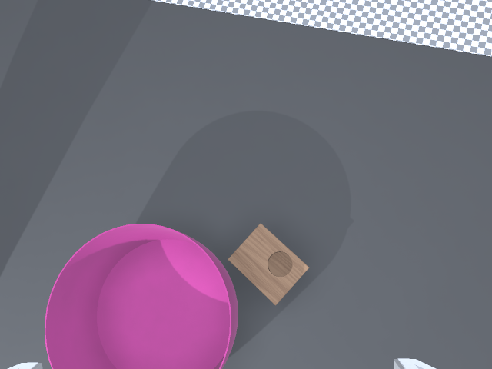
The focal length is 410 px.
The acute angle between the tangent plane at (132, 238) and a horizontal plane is 84°.
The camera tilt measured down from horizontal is 76°.
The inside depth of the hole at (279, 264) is 1.1 centimetres.
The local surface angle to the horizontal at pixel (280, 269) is 0°.
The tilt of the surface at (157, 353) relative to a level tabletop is 0°.
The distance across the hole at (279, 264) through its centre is 2.6 centimetres.
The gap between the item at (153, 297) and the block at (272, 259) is 0.8 centimetres.
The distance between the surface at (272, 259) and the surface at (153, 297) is 14.8 centimetres.
